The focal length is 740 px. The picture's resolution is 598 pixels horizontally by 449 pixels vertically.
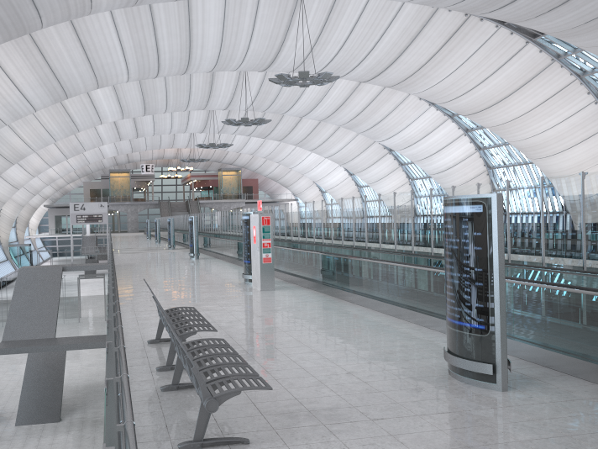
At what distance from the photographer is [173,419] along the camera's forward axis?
6.43 meters

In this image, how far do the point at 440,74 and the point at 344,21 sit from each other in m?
8.73

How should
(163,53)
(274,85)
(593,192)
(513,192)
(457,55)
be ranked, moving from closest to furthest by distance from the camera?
(593,192) → (513,192) → (163,53) → (457,55) → (274,85)

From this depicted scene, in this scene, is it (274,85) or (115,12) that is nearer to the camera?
(115,12)

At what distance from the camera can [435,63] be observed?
48.9 m

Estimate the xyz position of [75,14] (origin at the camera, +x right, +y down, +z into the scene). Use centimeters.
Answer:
(-926, -867, 3070)

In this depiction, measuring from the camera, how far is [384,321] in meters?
11.9

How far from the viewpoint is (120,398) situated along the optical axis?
667 cm

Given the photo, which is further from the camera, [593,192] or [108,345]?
[593,192]

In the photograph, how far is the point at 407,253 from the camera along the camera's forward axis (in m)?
15.2

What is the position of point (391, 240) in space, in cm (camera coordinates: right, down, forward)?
(210, 37, 1690)

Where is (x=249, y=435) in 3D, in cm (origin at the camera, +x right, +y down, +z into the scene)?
(-40, 166, 589)

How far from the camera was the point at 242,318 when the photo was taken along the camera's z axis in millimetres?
12823

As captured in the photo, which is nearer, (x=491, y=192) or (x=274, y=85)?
(x=491, y=192)

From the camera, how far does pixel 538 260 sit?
1114cm

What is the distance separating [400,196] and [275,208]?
1270cm

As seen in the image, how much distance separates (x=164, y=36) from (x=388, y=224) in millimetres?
30161

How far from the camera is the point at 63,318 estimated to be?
164ft

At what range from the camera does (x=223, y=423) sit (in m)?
6.25

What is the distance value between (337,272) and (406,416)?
9.58m

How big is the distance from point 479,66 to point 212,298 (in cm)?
3716

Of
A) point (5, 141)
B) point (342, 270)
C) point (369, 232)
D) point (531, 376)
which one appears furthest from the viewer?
point (5, 141)

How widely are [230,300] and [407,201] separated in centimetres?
431
